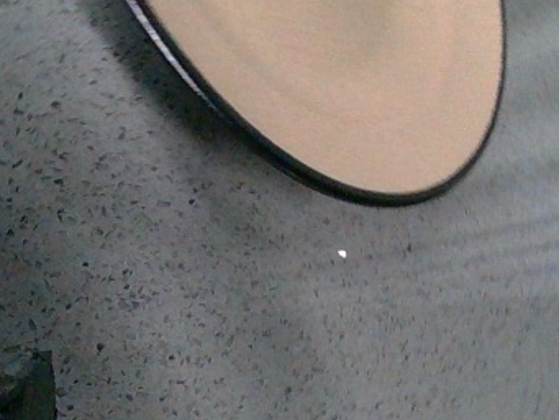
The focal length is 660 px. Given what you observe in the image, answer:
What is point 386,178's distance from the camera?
0.705 feet

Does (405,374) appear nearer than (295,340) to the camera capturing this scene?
No

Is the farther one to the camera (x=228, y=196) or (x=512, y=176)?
(x=512, y=176)

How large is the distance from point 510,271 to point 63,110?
0.271 meters

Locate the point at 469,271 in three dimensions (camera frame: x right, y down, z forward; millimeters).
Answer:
(97, 32, 336)

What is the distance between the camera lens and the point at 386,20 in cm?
27.7

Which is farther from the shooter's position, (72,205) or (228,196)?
(228,196)

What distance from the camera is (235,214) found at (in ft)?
0.749

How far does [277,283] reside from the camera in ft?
0.776

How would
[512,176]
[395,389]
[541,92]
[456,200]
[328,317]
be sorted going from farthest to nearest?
[541,92] → [512,176] → [456,200] → [395,389] → [328,317]

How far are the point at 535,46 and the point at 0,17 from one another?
0.387m

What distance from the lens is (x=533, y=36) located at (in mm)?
467

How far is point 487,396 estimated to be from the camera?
1.061ft

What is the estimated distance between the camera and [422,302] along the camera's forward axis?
0.984 feet

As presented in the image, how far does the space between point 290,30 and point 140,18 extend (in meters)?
0.089

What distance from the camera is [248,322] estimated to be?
222 mm

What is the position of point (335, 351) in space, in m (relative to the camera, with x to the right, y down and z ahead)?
(0.021, 0.055, 0.250)

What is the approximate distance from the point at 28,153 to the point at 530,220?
1.032 ft

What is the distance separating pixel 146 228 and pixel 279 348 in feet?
0.217

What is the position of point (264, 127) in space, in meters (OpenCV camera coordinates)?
(-0.004, -0.022, 0.178)

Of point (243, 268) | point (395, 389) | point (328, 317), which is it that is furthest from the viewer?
point (395, 389)

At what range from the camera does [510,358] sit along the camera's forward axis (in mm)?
347

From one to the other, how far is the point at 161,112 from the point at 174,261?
0.163 ft
